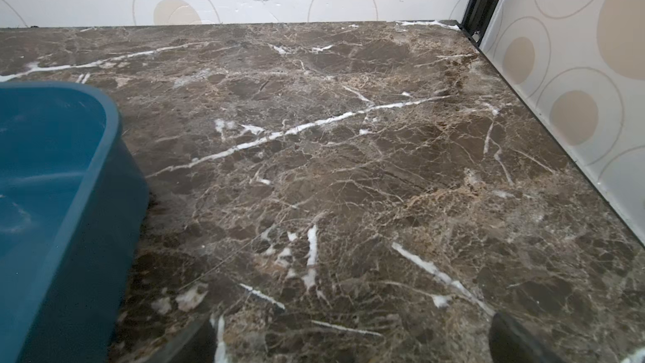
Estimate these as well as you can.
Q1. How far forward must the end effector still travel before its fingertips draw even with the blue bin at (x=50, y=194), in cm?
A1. 9.7

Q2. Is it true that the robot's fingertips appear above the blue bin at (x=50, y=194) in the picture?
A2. no

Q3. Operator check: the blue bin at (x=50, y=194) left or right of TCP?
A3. left

